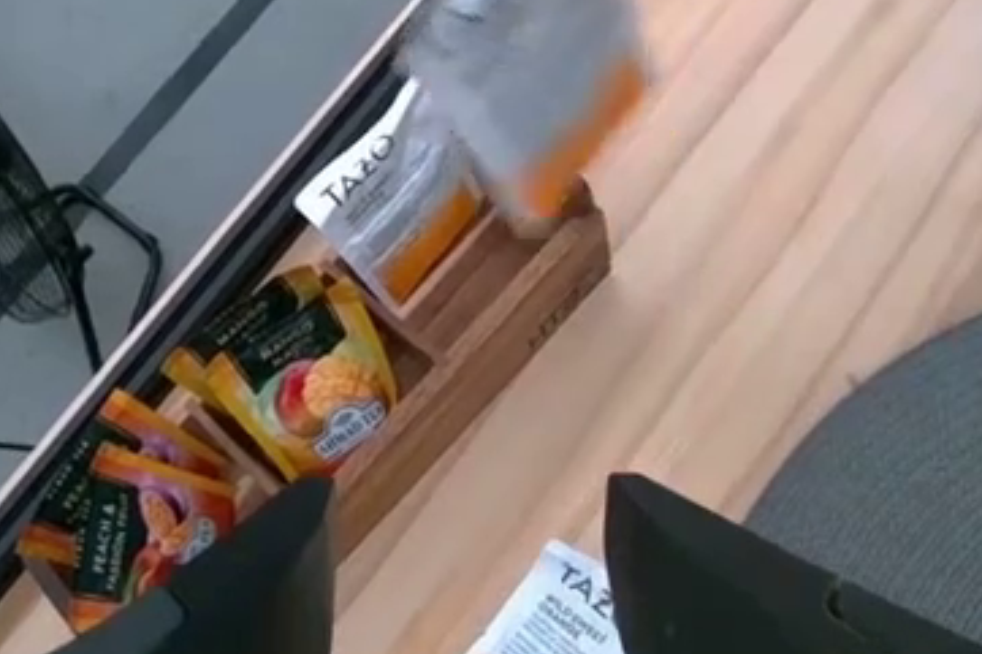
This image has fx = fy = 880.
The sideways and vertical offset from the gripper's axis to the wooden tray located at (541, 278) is 4.3 cm right and 2.5 cm down.
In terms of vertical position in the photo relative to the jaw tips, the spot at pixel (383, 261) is further up.
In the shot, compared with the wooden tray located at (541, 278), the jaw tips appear lower.
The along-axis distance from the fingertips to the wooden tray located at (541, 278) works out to 22.0 cm.
